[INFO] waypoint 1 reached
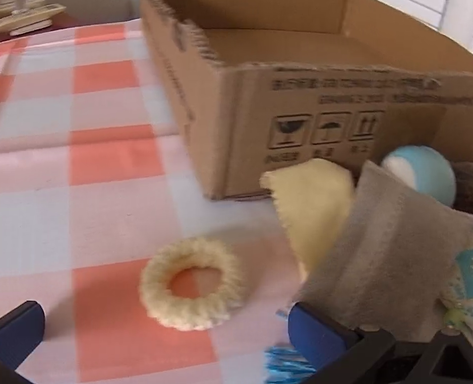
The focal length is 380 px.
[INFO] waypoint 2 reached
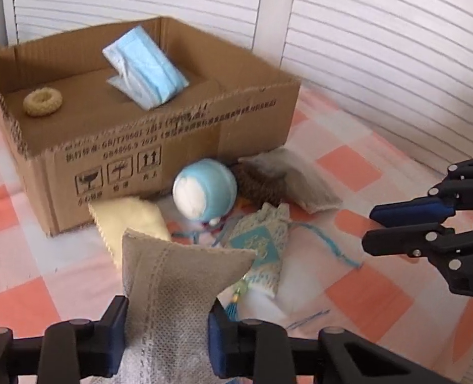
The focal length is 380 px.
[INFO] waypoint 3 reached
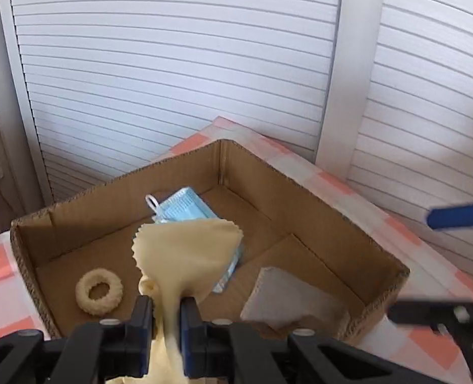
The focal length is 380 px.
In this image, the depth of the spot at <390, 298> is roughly 27cm.
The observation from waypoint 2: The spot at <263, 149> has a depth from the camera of 36cm.
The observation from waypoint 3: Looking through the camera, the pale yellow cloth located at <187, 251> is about 16cm away.
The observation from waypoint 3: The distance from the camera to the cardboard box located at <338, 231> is 33cm.
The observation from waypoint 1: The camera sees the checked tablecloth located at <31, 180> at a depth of 19cm.
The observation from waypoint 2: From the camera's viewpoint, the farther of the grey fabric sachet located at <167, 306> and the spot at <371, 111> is the spot at <371, 111>.
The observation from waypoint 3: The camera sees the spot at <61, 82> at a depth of 74cm.
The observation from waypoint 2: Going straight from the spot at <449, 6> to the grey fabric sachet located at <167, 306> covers 52cm.
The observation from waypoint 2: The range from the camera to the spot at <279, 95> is 33cm.
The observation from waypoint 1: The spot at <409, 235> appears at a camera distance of 15cm.
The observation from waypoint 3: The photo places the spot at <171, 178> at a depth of 40cm.
